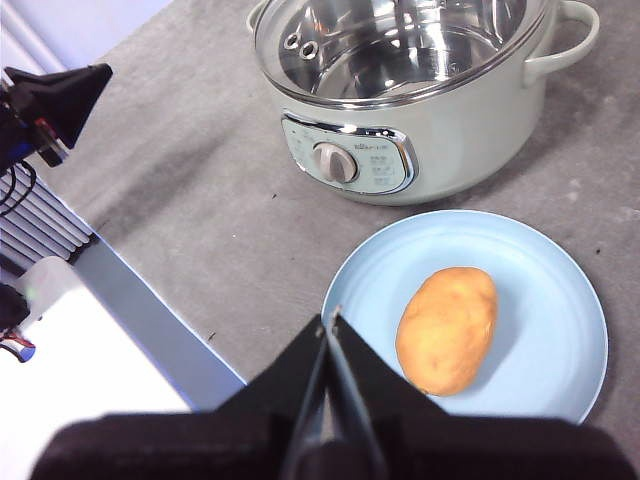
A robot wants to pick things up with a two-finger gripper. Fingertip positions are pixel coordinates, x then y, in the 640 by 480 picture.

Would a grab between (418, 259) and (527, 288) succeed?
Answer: No

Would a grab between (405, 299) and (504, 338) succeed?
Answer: Yes

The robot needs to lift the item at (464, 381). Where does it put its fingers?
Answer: [[394, 309], [507, 349]]

